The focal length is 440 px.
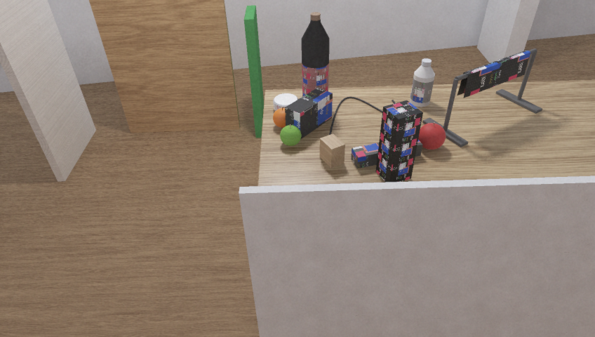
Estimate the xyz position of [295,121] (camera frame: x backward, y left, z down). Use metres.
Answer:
(-1.320, 0.007, -0.141)

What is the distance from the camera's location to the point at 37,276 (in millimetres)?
2076

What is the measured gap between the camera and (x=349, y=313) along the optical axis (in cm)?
115.1

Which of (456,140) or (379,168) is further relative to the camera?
(456,140)

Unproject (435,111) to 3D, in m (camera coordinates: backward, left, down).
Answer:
(-1.451, -0.457, -0.187)

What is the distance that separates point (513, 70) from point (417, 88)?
0.286 meters

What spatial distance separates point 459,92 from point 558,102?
44.1cm

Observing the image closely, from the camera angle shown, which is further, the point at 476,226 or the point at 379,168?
the point at 379,168

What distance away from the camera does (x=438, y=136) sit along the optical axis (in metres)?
1.241

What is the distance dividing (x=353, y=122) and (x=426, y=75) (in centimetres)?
27.9

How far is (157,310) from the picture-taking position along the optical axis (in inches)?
75.53

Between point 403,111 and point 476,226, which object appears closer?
point 476,226

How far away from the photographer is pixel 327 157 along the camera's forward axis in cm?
123.3

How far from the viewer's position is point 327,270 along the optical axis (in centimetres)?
103.8

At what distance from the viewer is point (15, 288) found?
202.6 centimetres

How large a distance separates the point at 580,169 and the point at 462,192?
1.789ft

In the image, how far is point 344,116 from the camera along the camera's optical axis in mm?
1444

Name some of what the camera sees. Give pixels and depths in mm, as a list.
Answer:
- bottle (422,84): 1427 mm
- box (309,111): 1321 mm
